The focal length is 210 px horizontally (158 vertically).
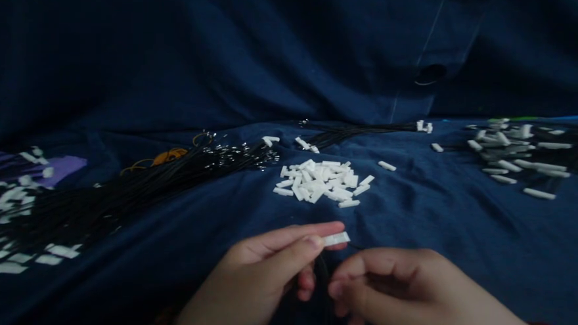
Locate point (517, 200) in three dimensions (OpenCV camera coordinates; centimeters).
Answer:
(31.6, 7.0, 26.8)

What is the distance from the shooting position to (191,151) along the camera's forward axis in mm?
356

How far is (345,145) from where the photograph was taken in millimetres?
406

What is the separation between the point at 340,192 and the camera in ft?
0.975

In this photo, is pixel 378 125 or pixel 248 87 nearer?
pixel 248 87

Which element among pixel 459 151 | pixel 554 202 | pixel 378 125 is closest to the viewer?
pixel 554 202

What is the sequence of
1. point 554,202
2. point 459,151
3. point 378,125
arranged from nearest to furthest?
1. point 554,202
2. point 459,151
3. point 378,125

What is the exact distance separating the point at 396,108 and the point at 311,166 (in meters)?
0.264

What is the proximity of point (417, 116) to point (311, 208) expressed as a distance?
1.195 feet

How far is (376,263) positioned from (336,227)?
0.132ft

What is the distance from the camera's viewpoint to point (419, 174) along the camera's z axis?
0.322 m

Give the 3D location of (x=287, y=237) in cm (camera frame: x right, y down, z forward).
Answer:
(-0.1, 7.8, 16.0)

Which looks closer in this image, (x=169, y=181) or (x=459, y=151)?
(x=169, y=181)

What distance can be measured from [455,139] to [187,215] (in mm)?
504

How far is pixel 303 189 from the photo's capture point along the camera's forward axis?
0.305 meters

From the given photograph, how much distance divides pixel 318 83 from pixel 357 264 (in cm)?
38.8

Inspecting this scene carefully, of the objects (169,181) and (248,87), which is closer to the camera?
(169,181)

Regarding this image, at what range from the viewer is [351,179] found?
0.320m

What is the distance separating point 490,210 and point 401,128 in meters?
0.255

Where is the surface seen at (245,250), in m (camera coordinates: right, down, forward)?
(-0.033, 0.089, 0.158)

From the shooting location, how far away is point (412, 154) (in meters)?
0.372

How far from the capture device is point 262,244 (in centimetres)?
16.0

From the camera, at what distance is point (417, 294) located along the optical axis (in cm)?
11.5
